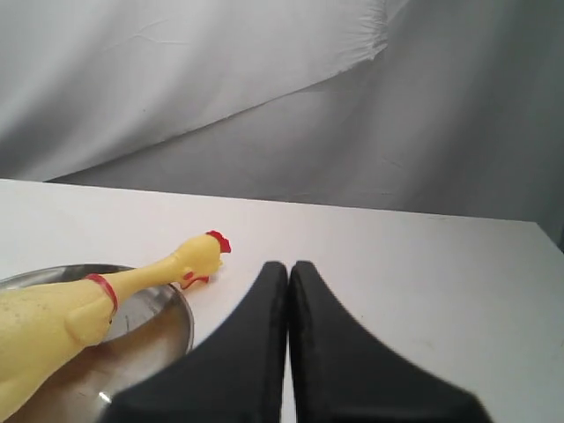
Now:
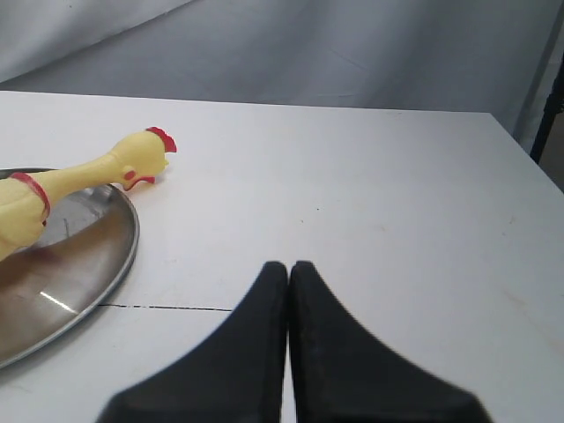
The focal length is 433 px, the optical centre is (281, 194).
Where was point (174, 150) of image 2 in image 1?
[229, 250]
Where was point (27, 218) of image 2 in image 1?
[99, 319]
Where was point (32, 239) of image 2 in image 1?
[99, 338]
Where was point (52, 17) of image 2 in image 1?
[126, 119]
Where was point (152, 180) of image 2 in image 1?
[206, 279]
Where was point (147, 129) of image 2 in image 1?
[207, 233]
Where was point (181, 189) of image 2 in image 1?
[232, 289]
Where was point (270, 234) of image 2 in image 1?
hidden
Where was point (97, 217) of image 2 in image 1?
[154, 314]
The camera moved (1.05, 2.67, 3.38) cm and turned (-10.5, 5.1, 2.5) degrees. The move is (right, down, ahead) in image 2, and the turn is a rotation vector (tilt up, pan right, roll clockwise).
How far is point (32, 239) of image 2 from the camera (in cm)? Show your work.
Match in image 1: (99, 338)
Lens distortion: small
Corrected for the turn = (99, 338) rotated by (10.5, -5.1, -2.5) degrees = (66, 267)
Shift in x = 66 - 32 = 34 px
Pixels from centre = 66 - 281 = -215 px
Depth = (focal length × move right - pixels from centre × move ahead) / shift = (433 × 1.05 - (-215) × 3.38) / 34 = (454.65 - (-726.7)) / 34 = 1181.35 / 34 = 34.7 cm
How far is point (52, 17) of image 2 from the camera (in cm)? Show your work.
Match in image 1: (126, 119)
Lens distortion: small
Corrected for the turn = (126, 119) rotated by (10.5, -5.1, -2.5) degrees = (66, 37)
Shift in y = 37 - 17 = 20 px
Pixels from centre = 37 - 194 = -157 px
Depth = (focal length × move down - pixels from centre × move ahead) / shift = (433 × 2.67 - (-157) × 3.38) / 20 = (1156.11 - (-530.66)) / 20 = 1686.77 / 20 = 84.3 cm
